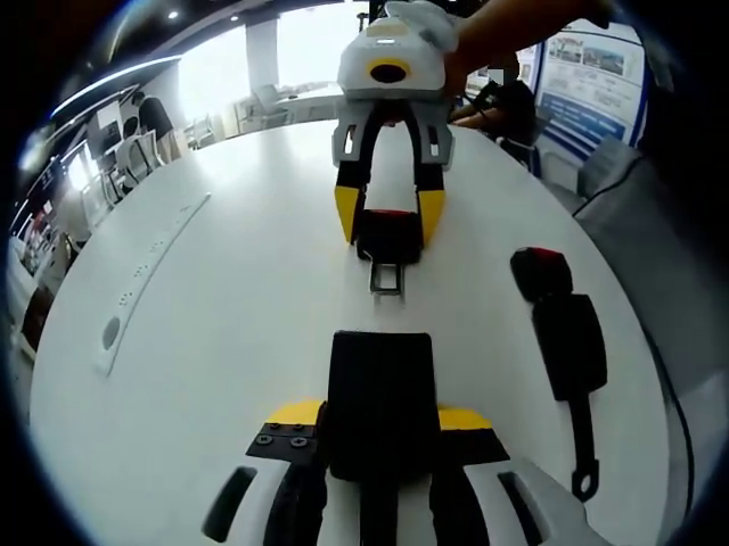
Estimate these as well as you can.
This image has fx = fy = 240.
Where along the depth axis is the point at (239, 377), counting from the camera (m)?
~0.137 m
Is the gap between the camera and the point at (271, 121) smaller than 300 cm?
yes
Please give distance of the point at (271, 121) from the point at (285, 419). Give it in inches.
~85.2 in
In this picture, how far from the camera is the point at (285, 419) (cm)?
~8.5 cm
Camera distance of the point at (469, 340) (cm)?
~15.6 cm
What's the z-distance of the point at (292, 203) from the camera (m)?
~0.264 m
